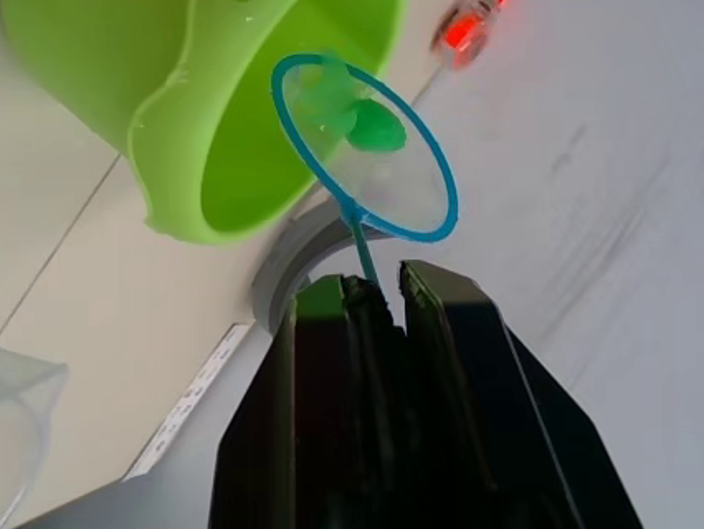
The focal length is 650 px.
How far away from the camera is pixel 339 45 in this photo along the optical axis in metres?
0.216

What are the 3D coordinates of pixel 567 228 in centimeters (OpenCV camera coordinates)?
(18.5, -3.1, 56.3)

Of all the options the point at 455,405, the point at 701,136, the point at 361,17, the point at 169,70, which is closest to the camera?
the point at 455,405

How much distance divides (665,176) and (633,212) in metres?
0.038

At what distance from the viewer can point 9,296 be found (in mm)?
263

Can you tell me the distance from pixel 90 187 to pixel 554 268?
41.5cm

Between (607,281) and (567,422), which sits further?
(607,281)

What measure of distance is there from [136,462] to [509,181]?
43.1 centimetres

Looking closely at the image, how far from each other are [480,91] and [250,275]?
0.261 m

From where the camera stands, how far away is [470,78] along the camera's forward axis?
0.580 meters

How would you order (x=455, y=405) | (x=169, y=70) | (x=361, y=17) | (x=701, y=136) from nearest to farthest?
(x=455, y=405) < (x=169, y=70) < (x=361, y=17) < (x=701, y=136)

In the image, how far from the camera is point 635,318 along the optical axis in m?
0.554

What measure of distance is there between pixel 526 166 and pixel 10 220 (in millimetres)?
440

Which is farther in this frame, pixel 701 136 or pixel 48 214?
pixel 701 136

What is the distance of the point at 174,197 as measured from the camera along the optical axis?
0.547 ft

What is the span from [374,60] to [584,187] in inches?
15.39

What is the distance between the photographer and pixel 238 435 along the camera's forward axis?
6.6 centimetres

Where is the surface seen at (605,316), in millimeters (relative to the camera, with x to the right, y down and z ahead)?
(216, 44, 559)

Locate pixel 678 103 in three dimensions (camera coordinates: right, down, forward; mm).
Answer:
(268, -132, 539)

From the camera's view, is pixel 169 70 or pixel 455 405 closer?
pixel 455 405

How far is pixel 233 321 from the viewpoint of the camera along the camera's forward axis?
21.31 inches

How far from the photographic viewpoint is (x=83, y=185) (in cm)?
26.0

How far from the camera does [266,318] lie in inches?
21.31
